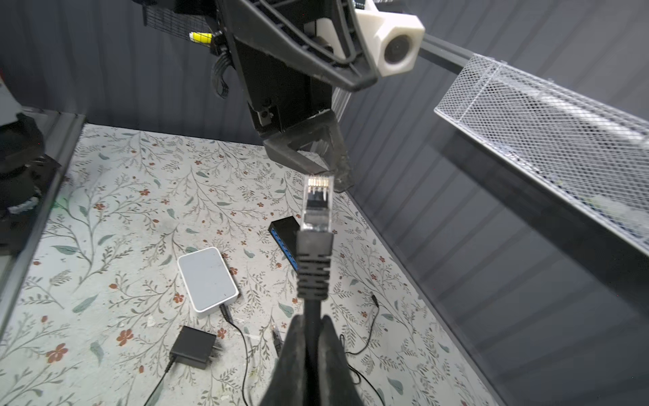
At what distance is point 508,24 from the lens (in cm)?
46.4

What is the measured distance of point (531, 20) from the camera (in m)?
0.435

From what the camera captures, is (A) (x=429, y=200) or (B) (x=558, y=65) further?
(A) (x=429, y=200)

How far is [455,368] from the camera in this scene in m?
0.466

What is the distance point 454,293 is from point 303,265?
2.048 ft

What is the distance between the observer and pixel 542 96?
0.333 m

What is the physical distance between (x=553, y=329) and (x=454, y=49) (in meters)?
0.566

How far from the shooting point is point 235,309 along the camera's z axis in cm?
38.7

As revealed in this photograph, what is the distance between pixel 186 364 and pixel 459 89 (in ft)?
2.025

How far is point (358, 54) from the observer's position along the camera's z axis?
0.358ft

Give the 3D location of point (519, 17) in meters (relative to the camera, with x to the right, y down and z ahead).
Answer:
(0.409, -0.332, 0.449)

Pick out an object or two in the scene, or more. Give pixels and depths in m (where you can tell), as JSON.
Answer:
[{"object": "switch", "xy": [284, 232], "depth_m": 0.521}, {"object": "plug", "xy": [316, 205]}]

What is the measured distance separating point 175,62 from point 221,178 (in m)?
0.307

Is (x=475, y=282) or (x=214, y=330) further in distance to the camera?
(x=475, y=282)

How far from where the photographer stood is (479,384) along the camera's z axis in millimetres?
461

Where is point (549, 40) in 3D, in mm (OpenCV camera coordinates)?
(434, -269, 417)

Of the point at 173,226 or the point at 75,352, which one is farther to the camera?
the point at 173,226

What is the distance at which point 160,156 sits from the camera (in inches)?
23.00
